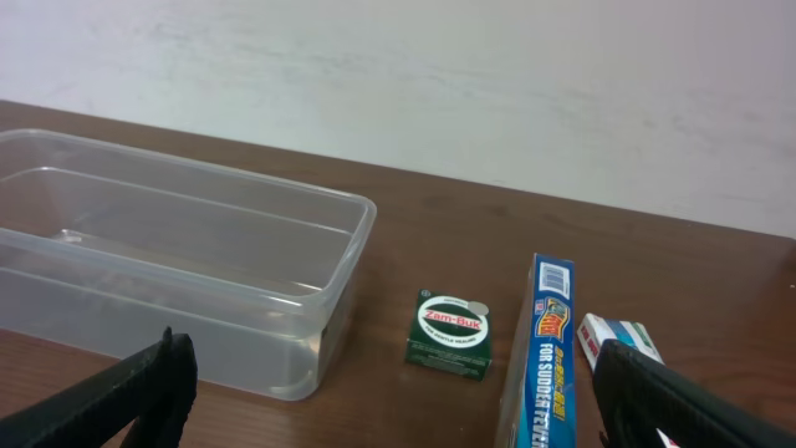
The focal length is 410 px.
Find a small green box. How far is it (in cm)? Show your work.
Pixel: (449, 344)
Edge pixels: (412, 324), (490, 344)
Apparent span = sqrt((490 - 412)**2 + (344 - 324)**2) = 81 px
Actual span ~ 6.0 cm
Depth = focal length * actual span / apparent span = 410 * 6.0 / 81 = 30.4 cm
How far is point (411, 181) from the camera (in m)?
0.589
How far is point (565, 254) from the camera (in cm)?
47.4
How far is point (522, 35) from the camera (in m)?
0.511
